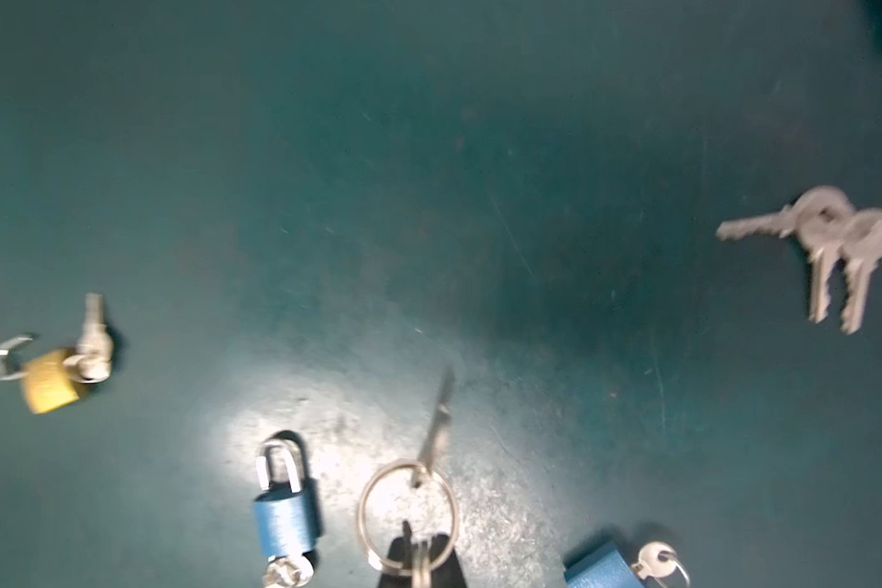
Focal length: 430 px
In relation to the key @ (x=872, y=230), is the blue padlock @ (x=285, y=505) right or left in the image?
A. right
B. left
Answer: B
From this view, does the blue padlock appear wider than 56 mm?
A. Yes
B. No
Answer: B
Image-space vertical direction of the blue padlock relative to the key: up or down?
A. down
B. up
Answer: A
